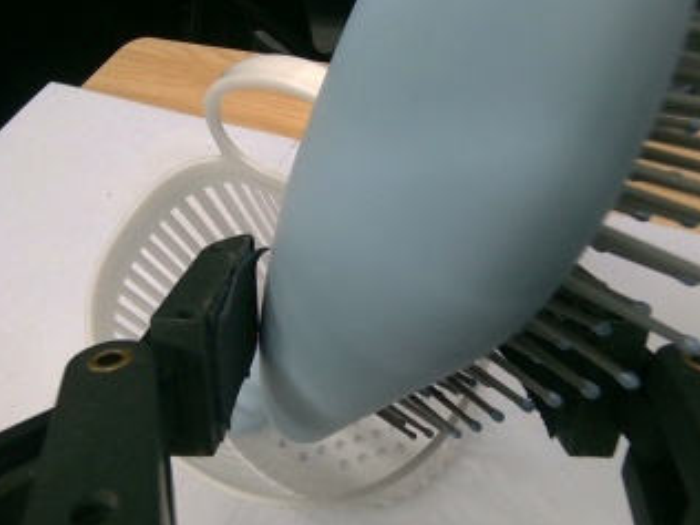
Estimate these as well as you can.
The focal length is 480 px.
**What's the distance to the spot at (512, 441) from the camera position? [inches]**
Approximately 7.8 in

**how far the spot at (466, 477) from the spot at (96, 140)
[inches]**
Approximately 13.8 in

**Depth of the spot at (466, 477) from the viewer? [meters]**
Approximately 0.193 m

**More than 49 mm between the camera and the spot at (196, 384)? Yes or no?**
Yes

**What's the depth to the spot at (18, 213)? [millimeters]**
Approximately 341 mm

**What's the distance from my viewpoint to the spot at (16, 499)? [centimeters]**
Approximately 6.2 cm

